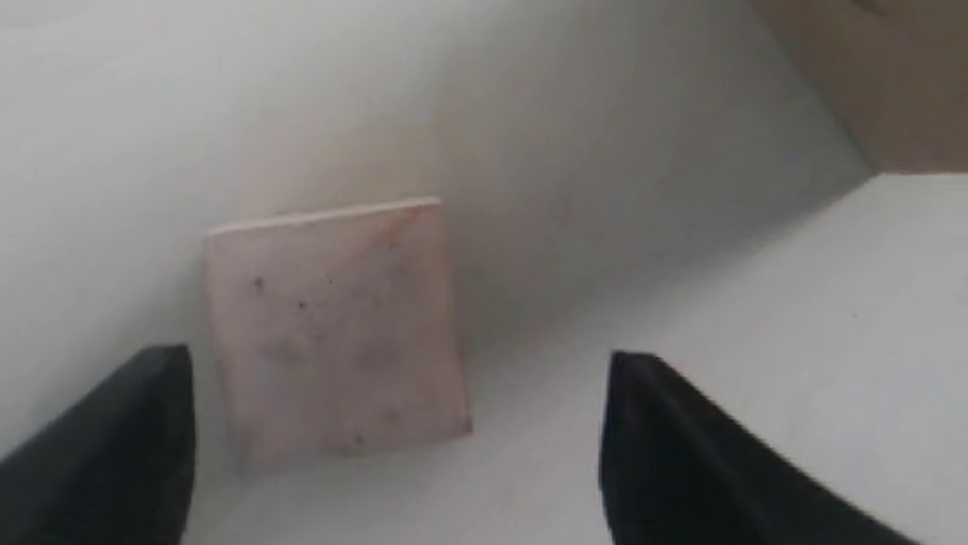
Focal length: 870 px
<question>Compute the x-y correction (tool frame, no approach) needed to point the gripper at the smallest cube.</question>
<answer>Left by 0.012 m, up by 0.004 m</answer>
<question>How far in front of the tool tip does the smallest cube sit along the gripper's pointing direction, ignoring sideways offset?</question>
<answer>Approx. 0.025 m</answer>
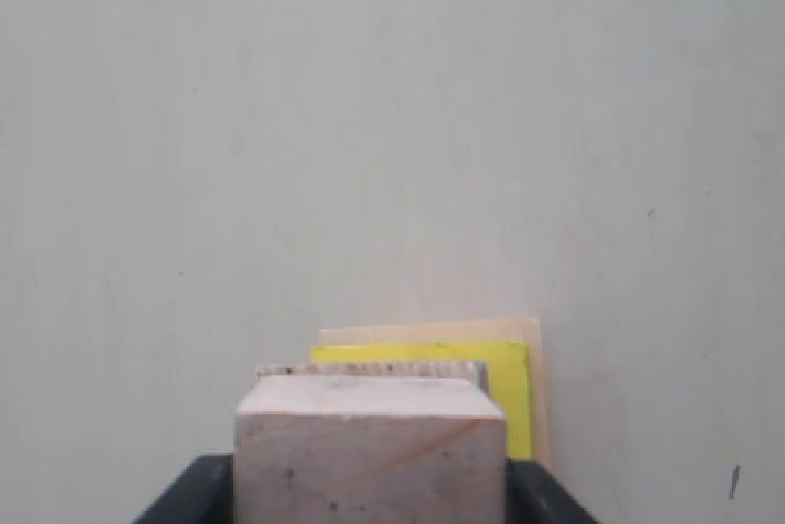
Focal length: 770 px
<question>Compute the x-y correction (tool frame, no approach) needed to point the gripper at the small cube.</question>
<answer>Left by 0.001 m, up by 0.012 m</answer>
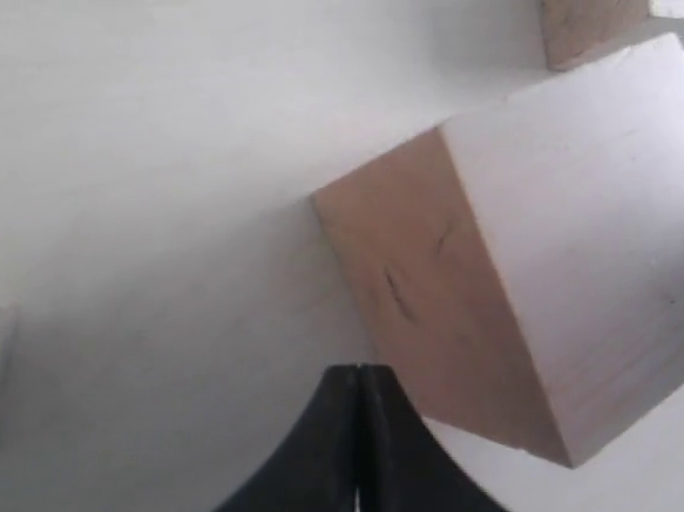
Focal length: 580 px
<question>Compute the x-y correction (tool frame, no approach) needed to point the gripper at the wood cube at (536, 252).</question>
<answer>Right by 0.033 m, up by 0.033 m</answer>
